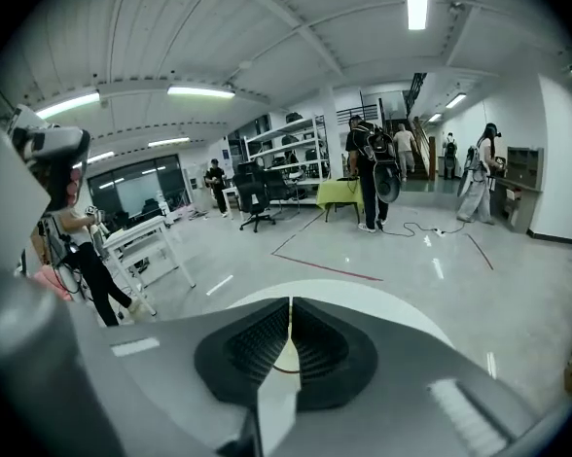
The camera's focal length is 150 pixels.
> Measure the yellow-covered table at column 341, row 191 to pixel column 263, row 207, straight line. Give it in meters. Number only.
1.346
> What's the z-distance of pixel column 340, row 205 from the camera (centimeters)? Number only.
305.6
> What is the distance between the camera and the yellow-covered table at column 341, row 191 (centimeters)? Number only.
203.3
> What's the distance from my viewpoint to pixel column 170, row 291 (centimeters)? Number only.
147.9
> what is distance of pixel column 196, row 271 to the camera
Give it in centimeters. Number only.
177.9
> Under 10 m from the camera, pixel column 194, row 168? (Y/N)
Y.
